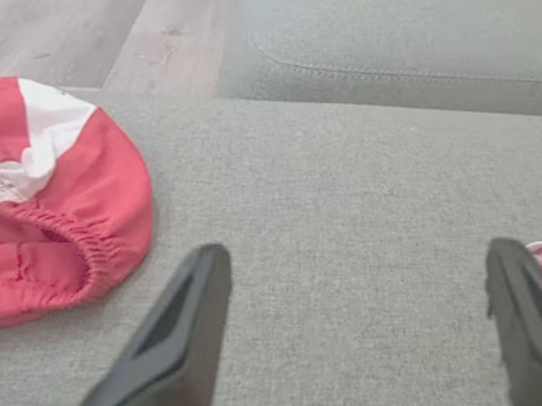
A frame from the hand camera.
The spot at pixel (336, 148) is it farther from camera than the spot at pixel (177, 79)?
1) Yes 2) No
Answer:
2)
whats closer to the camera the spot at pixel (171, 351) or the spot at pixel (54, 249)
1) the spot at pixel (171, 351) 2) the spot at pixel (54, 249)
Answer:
1)
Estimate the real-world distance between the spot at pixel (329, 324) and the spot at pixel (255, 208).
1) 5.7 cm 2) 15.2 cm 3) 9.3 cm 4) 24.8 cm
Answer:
3)
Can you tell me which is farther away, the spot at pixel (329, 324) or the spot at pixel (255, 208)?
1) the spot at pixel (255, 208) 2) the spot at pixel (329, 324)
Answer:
1)
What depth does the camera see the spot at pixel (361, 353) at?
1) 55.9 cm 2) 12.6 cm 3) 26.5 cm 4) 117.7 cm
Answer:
3)
